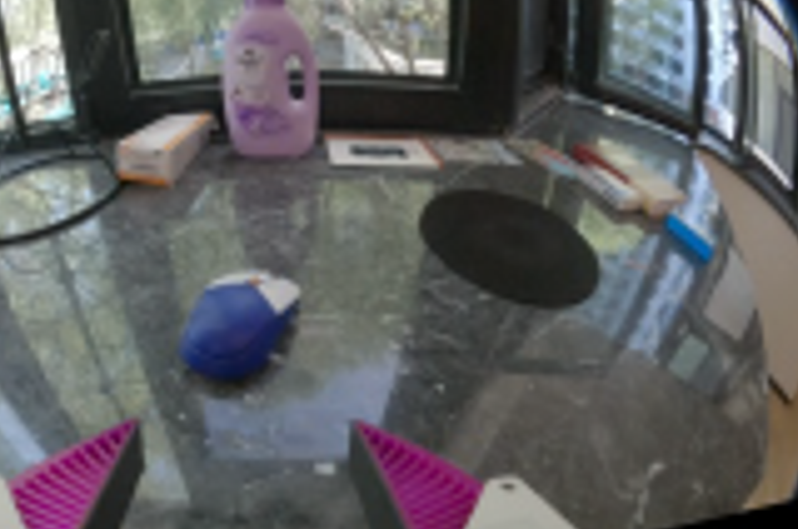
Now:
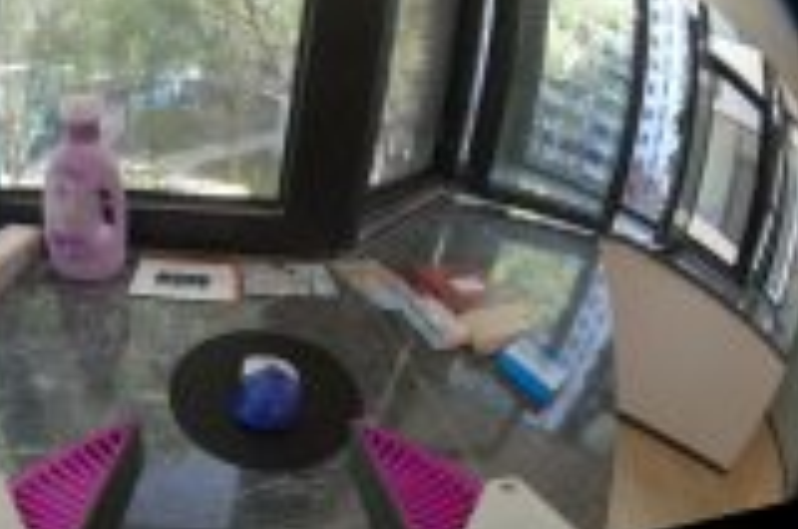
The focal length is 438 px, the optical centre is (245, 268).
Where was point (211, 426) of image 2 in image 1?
[484, 270]
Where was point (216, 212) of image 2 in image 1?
[396, 87]
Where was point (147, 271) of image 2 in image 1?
[339, 147]
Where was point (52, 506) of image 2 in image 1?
on the gripper
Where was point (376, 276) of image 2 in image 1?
[544, 152]
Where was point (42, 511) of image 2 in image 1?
on the gripper
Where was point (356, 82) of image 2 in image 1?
out of view
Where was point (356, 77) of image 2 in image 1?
out of view
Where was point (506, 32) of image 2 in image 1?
out of view
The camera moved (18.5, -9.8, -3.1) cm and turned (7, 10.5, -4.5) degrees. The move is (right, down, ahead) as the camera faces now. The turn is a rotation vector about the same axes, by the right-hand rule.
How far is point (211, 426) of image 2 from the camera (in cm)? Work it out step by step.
In image 1: (484, 270)
Lens distortion: too large to triangulate
Depth: about 42.6 cm
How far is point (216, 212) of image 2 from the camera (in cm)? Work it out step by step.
In image 1: (396, 87)
Lens distortion: too large to triangulate
Depth: about 71.7 cm
